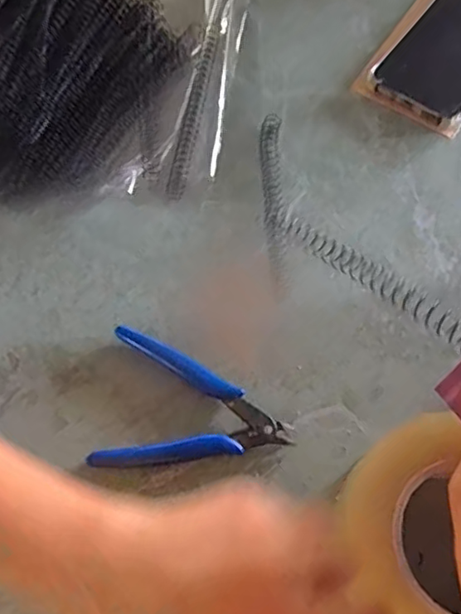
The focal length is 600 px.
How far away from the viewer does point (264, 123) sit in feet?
1.54

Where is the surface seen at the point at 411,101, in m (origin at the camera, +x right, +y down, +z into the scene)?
(0.141, -0.160, 0.466)

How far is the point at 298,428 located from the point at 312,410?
0.048ft

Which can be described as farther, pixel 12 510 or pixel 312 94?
pixel 312 94

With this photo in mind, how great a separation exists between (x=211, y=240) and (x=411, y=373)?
0.537ft

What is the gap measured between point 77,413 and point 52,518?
13.9 cm

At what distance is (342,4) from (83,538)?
481 millimetres

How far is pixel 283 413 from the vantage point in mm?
376

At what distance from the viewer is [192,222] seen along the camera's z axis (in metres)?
0.43

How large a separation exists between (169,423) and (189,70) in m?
0.29

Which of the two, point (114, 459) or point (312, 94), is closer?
point (114, 459)

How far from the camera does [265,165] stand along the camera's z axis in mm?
452

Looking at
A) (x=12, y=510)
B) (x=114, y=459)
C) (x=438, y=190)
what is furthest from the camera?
(x=438, y=190)

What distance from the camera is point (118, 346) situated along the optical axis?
15.69 inches

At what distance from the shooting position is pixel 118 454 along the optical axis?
0.36 m

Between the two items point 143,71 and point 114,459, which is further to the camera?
point 143,71

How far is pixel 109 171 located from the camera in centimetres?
44.7

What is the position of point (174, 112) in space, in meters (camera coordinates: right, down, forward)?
(-0.043, -0.152, 0.473)

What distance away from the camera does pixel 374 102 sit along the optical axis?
476 mm

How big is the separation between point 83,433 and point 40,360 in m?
0.06

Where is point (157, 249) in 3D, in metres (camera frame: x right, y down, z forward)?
(-0.052, -0.040, 0.426)

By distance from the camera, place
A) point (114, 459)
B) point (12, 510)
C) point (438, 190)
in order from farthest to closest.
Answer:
point (438, 190), point (114, 459), point (12, 510)

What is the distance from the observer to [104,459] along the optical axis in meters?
0.36
